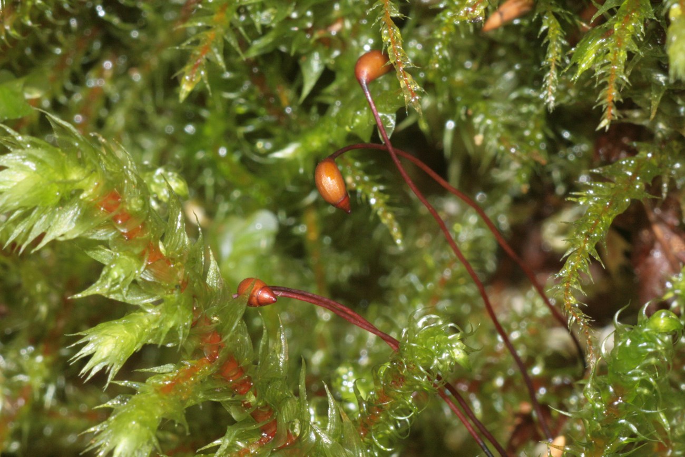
What's the z-distance of the red stem located at (462, 260) from the camera?
1.4 inches
The brown capsule located at (331, 185) is how far from the camera?
1.3 inches
